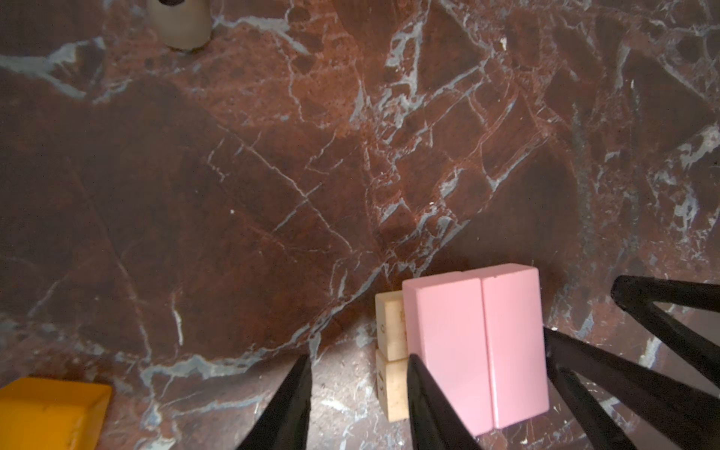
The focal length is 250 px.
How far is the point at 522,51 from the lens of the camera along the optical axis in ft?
0.475

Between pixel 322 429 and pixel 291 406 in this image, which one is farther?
pixel 322 429

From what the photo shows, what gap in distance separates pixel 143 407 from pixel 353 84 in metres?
0.156

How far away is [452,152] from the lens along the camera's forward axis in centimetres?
13.4

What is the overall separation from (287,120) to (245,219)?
0.150 feet

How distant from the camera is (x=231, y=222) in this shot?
108mm

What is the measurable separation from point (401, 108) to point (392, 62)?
0.85 inches

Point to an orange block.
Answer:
(51, 413)

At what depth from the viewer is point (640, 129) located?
168 millimetres

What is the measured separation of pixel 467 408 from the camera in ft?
0.334

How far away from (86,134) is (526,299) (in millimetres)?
188

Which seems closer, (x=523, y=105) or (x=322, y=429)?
(x=322, y=429)

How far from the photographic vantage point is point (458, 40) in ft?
0.442

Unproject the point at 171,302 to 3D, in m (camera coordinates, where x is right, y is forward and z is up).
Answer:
(-0.076, 0.103, -0.030)

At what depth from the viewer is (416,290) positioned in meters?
0.098

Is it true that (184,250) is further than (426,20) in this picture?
No

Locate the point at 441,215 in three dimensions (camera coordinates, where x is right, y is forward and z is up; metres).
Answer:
(0.043, 0.132, 0.004)

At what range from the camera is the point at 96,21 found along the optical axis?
9.7cm
